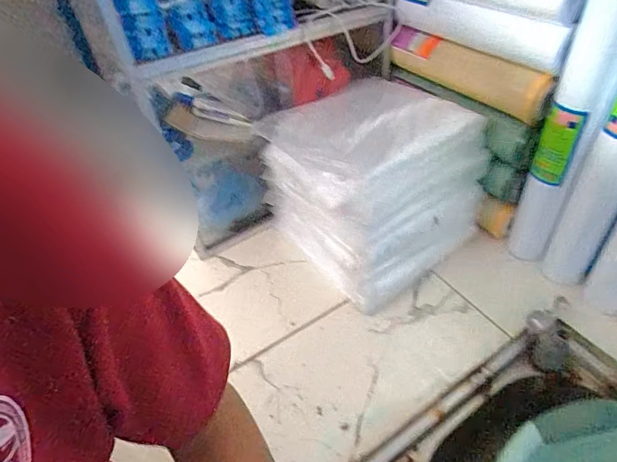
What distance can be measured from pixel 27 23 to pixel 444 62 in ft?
3.64

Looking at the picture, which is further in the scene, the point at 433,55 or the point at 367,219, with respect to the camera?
the point at 433,55

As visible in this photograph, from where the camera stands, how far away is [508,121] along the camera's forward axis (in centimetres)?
54.8

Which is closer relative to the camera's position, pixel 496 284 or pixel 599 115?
pixel 599 115

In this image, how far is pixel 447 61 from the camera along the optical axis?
1.969 feet

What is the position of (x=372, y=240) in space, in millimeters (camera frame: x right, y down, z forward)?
(84, 13, 532)

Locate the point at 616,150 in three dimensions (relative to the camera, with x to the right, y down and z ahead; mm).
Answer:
(351, -92, 437)

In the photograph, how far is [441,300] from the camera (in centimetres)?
59.9

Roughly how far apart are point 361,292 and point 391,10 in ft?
1.44

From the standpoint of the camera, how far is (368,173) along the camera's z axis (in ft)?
1.64

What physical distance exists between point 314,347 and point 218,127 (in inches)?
15.12

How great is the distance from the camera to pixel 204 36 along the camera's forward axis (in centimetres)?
52.6

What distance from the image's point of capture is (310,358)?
55.4 cm

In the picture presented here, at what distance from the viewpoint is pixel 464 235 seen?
632mm

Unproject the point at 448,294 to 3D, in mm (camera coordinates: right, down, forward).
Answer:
(213, 96, 604)

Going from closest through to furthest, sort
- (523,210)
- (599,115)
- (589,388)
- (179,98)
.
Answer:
(599,115) → (589,388) → (523,210) → (179,98)

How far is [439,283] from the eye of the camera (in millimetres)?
615

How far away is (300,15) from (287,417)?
21.52 inches

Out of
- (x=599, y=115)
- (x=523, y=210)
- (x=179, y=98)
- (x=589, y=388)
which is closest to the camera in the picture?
(x=599, y=115)

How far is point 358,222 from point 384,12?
0.36m

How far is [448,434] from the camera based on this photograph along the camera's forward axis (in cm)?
48.4

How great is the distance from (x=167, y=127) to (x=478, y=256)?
1.697 feet

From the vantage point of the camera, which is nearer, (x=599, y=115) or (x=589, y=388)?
(x=599, y=115)
